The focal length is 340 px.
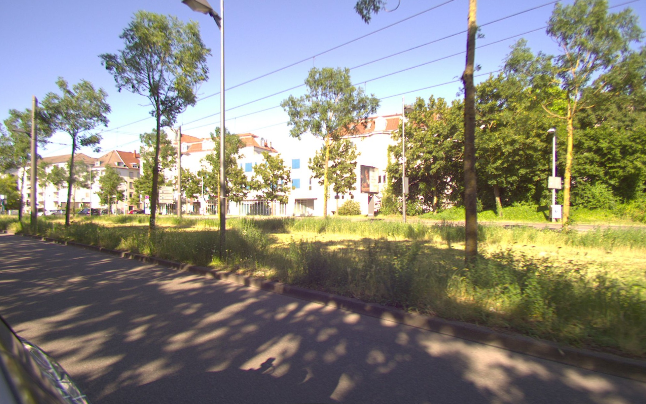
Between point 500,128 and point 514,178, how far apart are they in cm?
394

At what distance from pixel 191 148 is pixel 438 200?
62028mm

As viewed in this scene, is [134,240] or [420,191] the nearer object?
[134,240]

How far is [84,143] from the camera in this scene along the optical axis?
17.1 meters

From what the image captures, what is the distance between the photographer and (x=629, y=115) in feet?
76.2

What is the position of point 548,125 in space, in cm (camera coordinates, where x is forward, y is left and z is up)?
(2271, -1562, 498)

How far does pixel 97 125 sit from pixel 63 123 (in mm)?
1587

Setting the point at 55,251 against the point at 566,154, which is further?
the point at 566,154

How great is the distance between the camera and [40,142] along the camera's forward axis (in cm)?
2410

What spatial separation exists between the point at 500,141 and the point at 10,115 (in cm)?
3355

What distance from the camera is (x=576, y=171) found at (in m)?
22.9

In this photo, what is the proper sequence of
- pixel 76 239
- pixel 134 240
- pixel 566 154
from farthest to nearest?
pixel 566 154
pixel 76 239
pixel 134 240

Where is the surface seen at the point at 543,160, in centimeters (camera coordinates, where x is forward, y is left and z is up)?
(2581, -1732, 303)

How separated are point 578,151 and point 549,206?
4.59m

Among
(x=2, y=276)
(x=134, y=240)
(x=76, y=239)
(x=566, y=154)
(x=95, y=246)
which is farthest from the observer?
(x=566, y=154)

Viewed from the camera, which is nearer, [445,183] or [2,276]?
[2,276]

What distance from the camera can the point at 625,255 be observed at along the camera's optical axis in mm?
9021

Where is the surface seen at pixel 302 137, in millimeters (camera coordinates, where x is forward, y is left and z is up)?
(19544, 919, 3597)

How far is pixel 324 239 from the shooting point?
14459mm

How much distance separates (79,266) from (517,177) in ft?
84.9

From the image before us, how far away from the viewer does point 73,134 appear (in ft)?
58.8

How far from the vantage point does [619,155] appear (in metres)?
22.1

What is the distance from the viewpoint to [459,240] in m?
12.4
